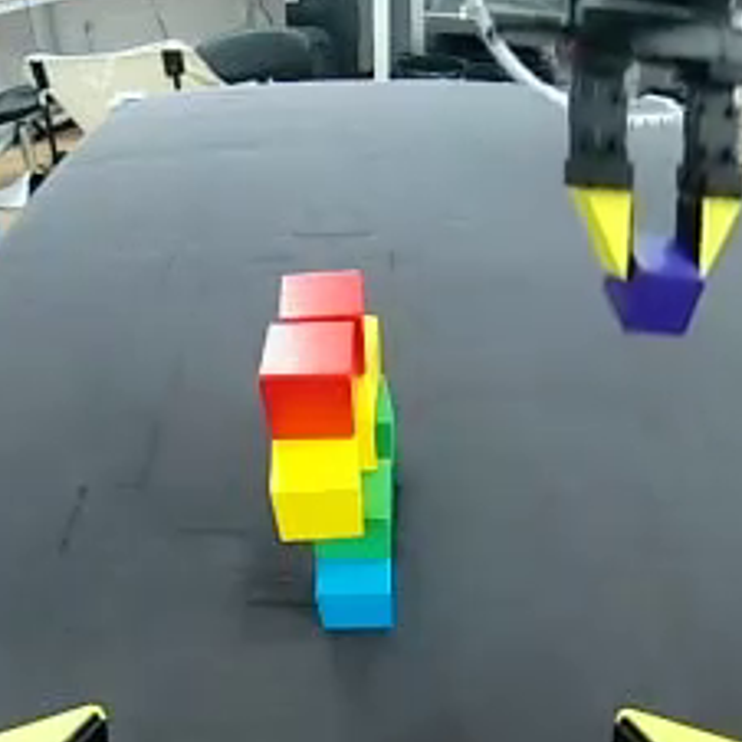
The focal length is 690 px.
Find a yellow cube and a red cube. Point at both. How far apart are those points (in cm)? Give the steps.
Yellow cube: at (313, 477), depth ≈ 23.2 cm
Red cube: at (306, 362), depth ≈ 22.7 cm
Difference in the image plane ≈ 3.8 cm
Depth difference = 23.2 − 22.7 = 0.5 cm
Distance = √(difference in the image plane² + depth difference²) = √(3.8² + 0.5²) = 3.8 cm
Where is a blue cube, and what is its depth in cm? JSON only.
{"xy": [349, 582], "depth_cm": 27.3}
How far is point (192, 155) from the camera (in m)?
0.612
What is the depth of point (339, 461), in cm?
23.5
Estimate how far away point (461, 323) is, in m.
0.424
